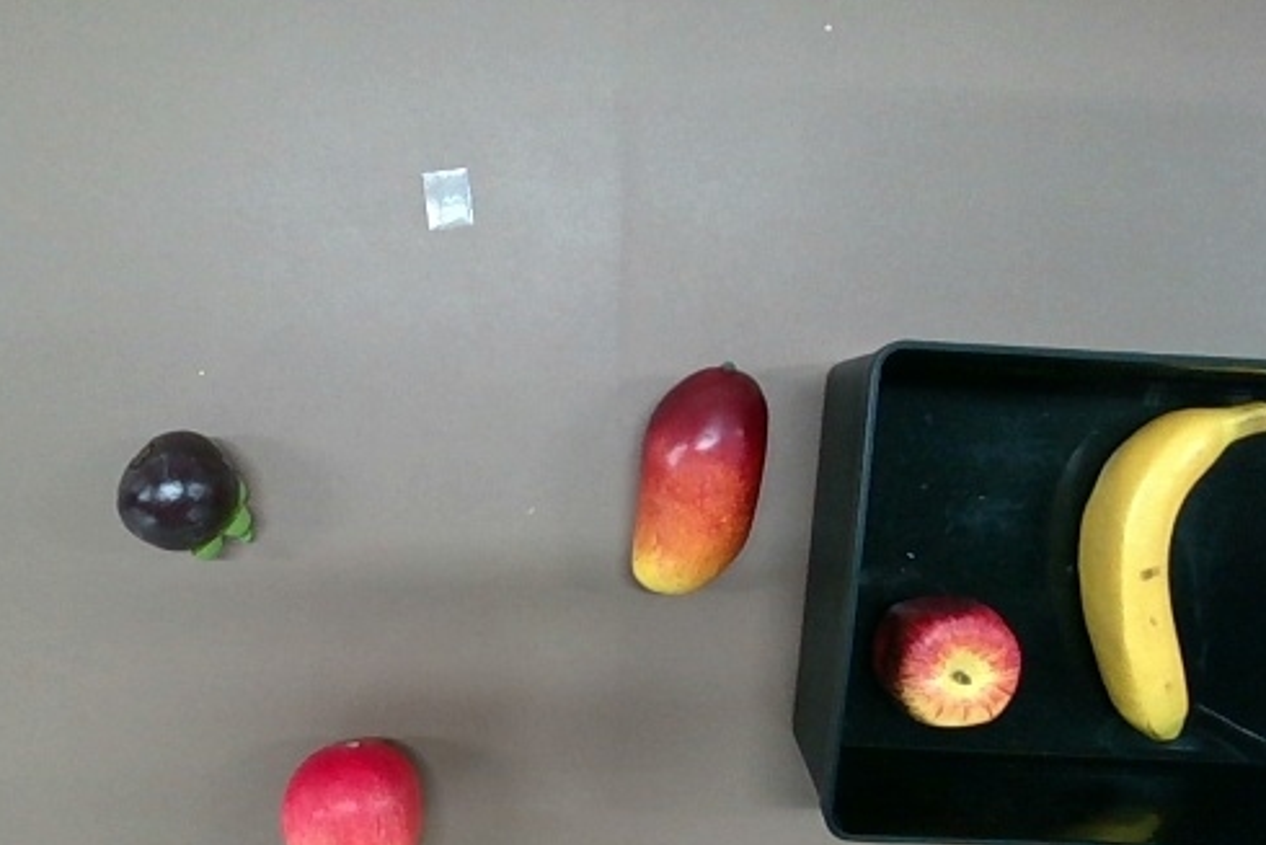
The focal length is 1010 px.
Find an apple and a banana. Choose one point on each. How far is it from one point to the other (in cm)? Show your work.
Apple: at (944, 649), depth ≈ 50.7 cm
Banana: at (1140, 492), depth ≈ 52.0 cm
Gap across the image ≈ 13.6 cm
Depth gap = 52.0 − 50.7 = 1.3 cm
Straight-line distance = √(gap across the image² + depth gap²) = √(13.6² + 1.3²) = 13.7 cm
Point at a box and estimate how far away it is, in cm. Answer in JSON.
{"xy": [962, 453], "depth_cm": 55.3}
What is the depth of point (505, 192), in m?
0.528
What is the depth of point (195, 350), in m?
0.543
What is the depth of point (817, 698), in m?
0.517
